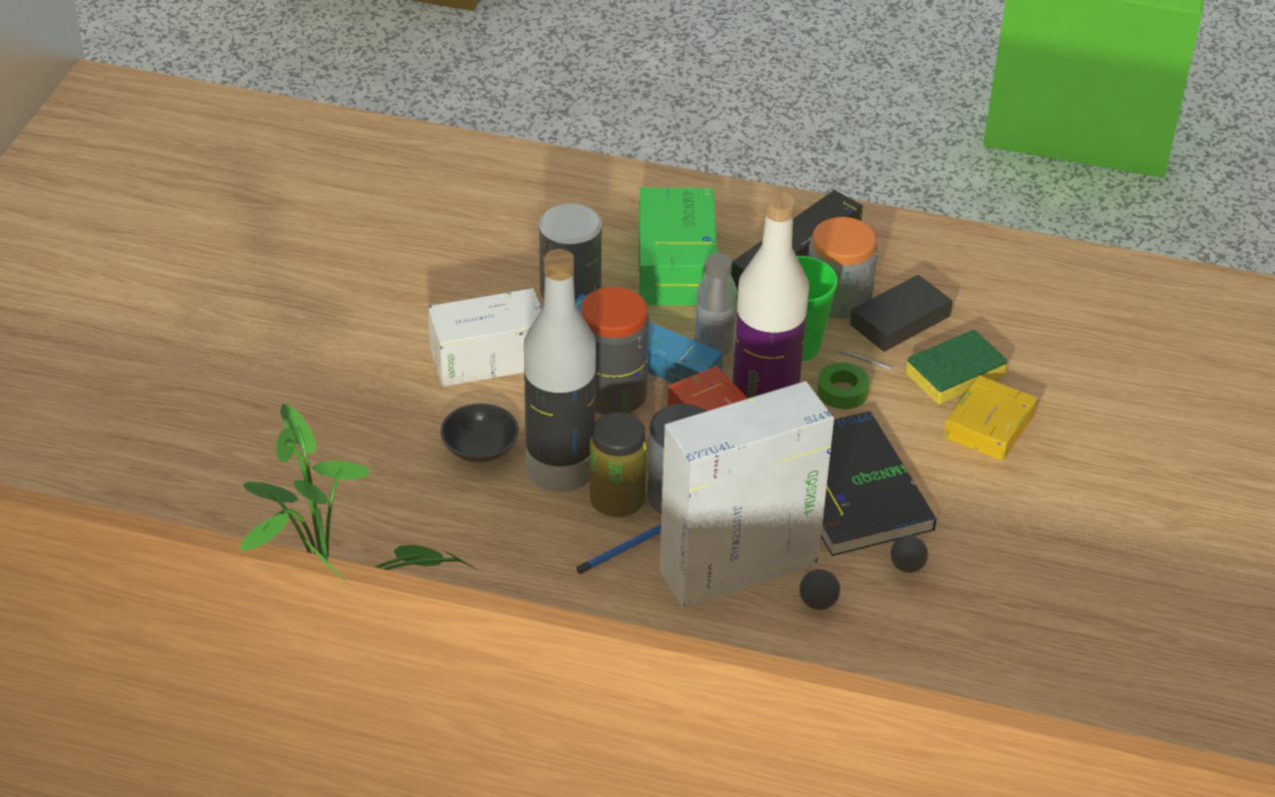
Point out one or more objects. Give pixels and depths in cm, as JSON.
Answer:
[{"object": "jar", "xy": [618, 464], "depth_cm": 234.9}, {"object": "bottle", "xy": [716, 306], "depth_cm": 252.7}]

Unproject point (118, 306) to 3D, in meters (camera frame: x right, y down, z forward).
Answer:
(-0.619, -0.110, 2.649)

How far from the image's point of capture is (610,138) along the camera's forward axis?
4.048 m

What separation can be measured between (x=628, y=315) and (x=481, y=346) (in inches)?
7.40

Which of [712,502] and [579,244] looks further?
[579,244]

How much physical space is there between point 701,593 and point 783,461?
18.0 cm

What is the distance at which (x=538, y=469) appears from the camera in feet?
7.954

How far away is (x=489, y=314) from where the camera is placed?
254.9cm

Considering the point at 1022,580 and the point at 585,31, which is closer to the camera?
the point at 1022,580

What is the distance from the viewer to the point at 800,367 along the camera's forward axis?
97.58 inches

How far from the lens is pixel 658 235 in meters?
2.668

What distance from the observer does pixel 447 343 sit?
251.4 cm

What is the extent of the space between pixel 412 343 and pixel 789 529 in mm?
558

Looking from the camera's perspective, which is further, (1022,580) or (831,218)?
(831,218)

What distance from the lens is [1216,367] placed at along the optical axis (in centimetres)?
260.8

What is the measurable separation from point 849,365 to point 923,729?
0.769 meters

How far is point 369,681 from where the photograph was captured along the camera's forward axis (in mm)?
2033

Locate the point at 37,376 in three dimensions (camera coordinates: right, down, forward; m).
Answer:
(-0.691, -0.026, 2.558)
